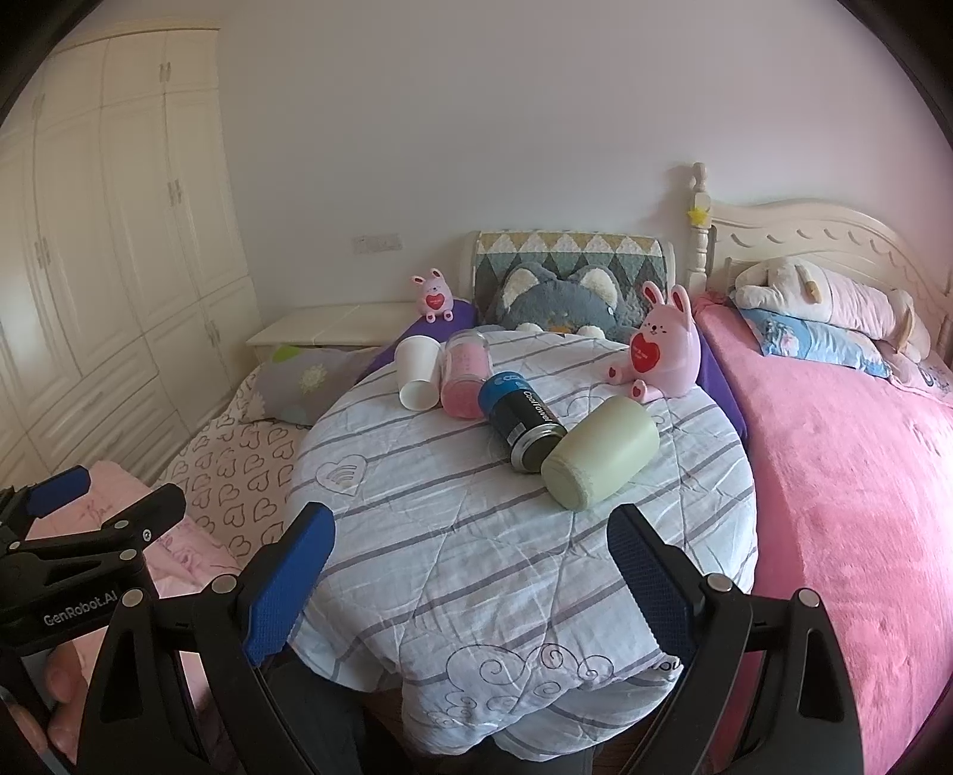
Q: If the image were wrongly displayed as its mirror image, which way would one look from the pink rabbit toy to find the white paper cup at column 416, row 372, left or right?
A: right
Q: If the picture were reflected across its vertical centre line, is the pink rabbit toy then to the right or left of the pink jar?
A: left
